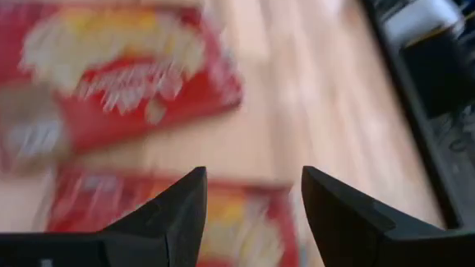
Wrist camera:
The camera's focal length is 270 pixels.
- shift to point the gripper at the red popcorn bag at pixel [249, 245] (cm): 0.0 left, 7.6 down
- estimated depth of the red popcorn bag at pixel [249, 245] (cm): 17.6
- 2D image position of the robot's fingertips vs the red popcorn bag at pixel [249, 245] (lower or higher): higher
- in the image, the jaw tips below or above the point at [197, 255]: above
